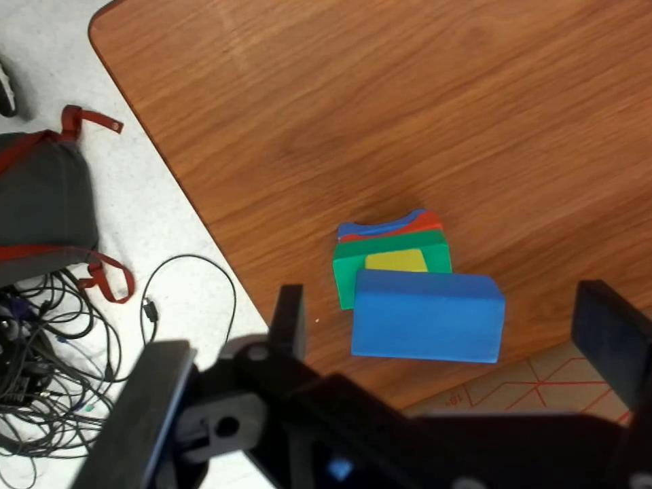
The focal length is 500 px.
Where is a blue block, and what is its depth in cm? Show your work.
Pixel: (428, 314)
Endpoints: (354, 311), (503, 320)
Apparent size = sqrt((503 - 354)^2 + (320 - 311)^2) = 149 px
True size ≈ 5.9 cm
Distance = focal length * true size / apparent size = 500 * 5.9 / 149 = 19.8 cm
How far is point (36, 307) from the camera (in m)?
1.232
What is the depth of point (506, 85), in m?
0.318
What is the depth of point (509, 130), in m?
0.328
